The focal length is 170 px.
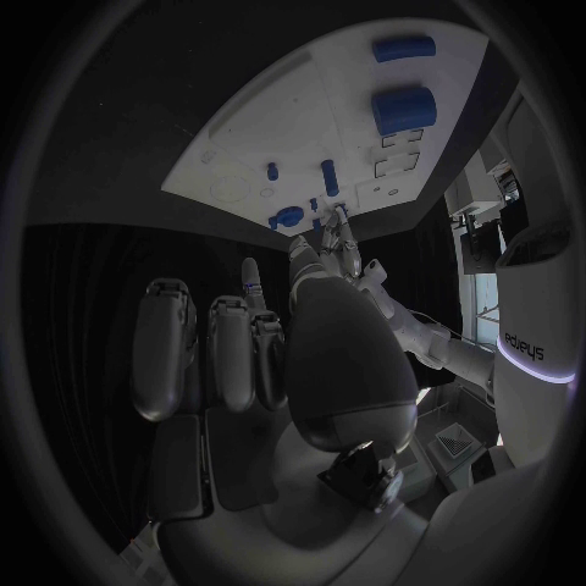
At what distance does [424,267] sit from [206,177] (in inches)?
60.64

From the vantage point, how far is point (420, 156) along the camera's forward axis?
0.180 metres

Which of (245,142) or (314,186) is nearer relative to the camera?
(245,142)

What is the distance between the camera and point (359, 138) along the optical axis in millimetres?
162

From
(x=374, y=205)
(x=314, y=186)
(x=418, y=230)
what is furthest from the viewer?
(x=418, y=230)

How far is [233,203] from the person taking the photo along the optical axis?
0.266m

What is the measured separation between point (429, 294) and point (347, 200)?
132.1 cm

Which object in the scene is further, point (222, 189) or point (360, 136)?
point (222, 189)

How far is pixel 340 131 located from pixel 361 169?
0.091 meters

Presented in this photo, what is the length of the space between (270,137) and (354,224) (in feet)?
1.401

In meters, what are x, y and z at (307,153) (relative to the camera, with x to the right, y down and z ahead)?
(0.021, -0.131, 0.167)

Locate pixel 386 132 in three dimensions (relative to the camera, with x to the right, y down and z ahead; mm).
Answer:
(98, -128, 118)

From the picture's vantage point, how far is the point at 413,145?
0.478 feet

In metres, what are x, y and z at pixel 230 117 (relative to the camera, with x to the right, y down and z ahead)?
(-0.051, -0.122, 0.107)

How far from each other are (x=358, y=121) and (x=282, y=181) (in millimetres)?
120

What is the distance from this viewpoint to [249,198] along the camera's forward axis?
263mm

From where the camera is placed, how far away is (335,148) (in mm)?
163

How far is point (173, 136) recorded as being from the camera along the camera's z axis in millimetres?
116

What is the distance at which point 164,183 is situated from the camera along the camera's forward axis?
0.166m

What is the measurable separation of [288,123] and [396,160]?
159 millimetres

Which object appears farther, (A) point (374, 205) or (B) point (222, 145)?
(A) point (374, 205)

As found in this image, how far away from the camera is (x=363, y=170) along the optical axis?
0.225 metres

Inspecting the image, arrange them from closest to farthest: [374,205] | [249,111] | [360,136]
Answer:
[249,111] → [360,136] → [374,205]
